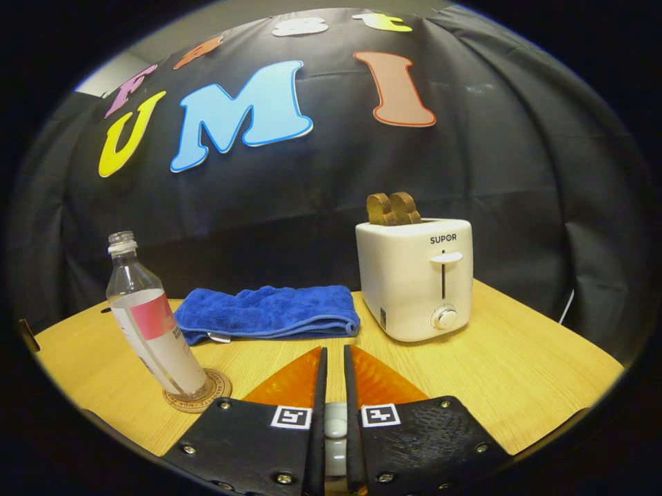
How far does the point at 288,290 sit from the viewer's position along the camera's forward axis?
1.258 feet

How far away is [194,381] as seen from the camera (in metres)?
0.14

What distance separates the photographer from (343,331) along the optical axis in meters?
0.28

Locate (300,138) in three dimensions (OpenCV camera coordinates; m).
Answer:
(-0.060, -0.246, 0.382)

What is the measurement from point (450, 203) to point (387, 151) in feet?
0.59

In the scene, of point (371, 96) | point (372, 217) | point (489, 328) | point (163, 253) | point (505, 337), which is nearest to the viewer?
point (505, 337)

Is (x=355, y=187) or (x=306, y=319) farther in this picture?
(x=355, y=187)

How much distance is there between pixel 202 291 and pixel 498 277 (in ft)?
2.11

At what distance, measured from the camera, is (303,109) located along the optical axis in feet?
1.23

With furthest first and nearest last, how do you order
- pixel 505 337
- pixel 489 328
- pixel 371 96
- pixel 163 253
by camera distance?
pixel 163 253 > pixel 371 96 > pixel 489 328 > pixel 505 337

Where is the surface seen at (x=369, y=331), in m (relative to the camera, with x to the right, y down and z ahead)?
(0.054, 0.131, 0.284)

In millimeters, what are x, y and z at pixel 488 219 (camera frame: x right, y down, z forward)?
(350, -75, 396)

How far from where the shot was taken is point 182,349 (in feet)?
0.46

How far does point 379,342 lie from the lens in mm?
250

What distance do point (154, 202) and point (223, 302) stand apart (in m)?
0.34

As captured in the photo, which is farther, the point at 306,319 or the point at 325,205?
the point at 325,205

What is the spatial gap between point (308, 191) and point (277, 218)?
0.265 ft

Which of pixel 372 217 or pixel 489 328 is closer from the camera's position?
pixel 489 328

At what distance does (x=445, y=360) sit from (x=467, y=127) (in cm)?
56.2

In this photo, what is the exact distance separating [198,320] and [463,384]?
35.8 cm

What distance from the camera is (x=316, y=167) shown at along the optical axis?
0.39 m

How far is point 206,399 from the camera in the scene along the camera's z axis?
0.464 feet

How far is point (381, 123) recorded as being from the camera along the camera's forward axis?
1.276 feet
